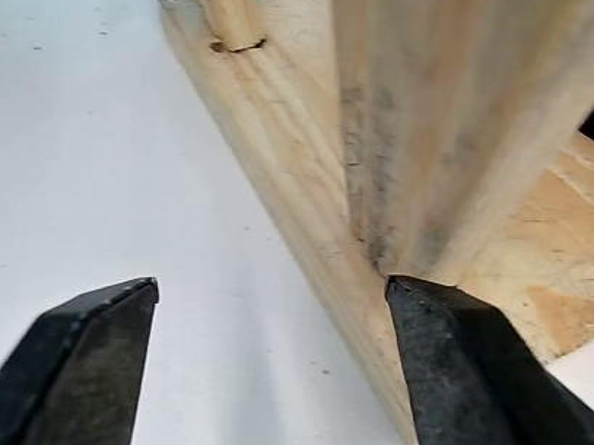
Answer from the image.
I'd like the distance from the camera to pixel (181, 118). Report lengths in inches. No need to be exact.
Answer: 8 inches.
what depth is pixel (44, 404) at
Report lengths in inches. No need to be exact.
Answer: 2 inches.
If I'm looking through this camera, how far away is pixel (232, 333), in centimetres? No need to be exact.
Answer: 15 centimetres.
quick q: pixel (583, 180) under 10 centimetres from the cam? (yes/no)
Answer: No.
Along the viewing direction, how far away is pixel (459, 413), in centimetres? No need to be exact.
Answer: 7 centimetres.
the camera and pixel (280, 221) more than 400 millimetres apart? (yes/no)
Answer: No.
